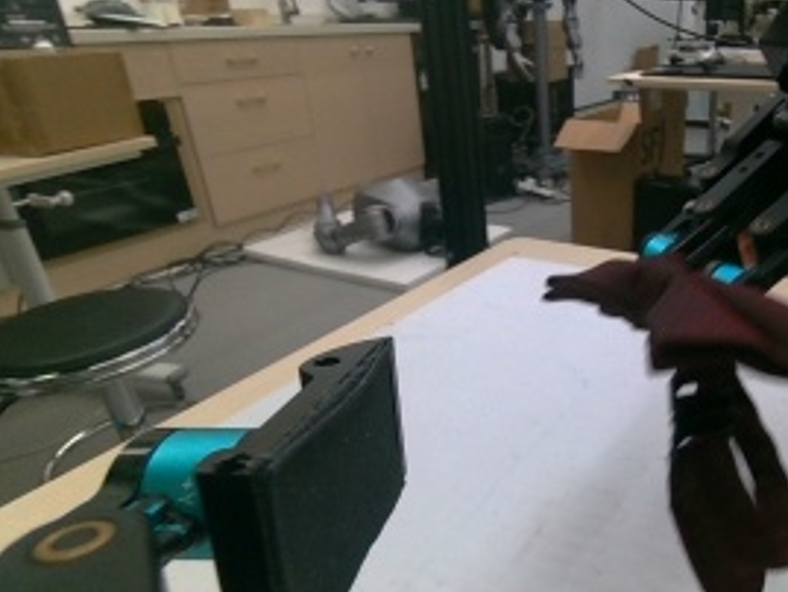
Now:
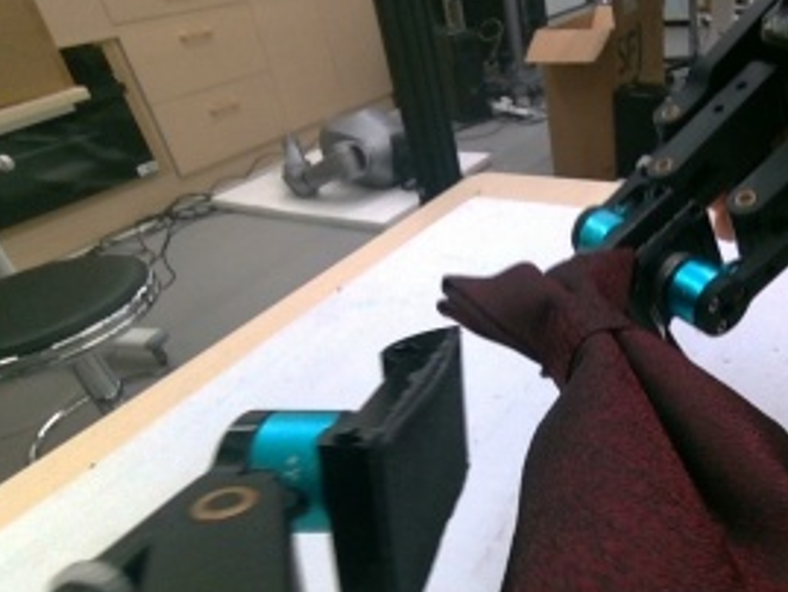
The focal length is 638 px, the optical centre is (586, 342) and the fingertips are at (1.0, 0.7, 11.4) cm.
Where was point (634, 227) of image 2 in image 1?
[685, 242]
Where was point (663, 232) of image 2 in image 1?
[705, 245]
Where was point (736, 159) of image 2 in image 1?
[755, 204]
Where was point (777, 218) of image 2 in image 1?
[784, 238]
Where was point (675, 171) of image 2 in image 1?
[713, 208]
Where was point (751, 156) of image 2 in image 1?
[765, 202]
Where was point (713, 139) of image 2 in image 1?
[739, 189]
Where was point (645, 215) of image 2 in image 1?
[693, 235]
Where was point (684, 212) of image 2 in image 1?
[719, 233]
